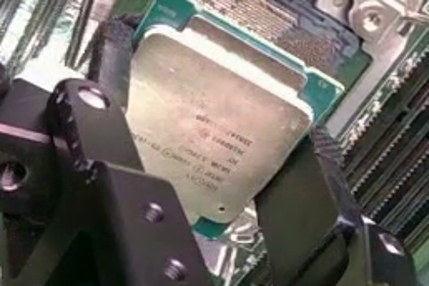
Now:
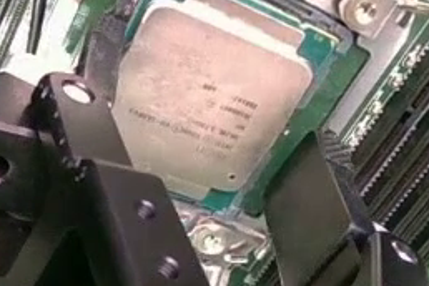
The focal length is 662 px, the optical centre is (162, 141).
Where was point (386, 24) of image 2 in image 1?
[389, 32]
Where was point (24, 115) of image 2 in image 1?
moved
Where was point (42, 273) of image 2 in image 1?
on the gripper
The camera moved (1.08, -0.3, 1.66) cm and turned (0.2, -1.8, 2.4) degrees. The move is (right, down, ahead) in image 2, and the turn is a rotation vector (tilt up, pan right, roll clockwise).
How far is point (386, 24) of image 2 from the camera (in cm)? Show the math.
In image 1: (389, 32)
Lens distortion: small
Without the rotation = (389, 32) rotated by (-0.2, 1.8, -2.4) degrees = (408, 23)
Shift in x = 408 − 386 = 22 px
Pixels from centre = 408 − 162 = 246 px
Depth = (focal length × move right − pixels from centre × move ahead) ÷ shift = (662 × 1.08 − 246 × 1.66) ÷ 22 = (714.96 − 408.36) ÷ 22 = 306.6 ÷ 22 = 13.9 cm
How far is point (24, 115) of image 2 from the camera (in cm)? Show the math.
In image 1: it moved, so can't triangulate
Depth ≈ 11.7 cm
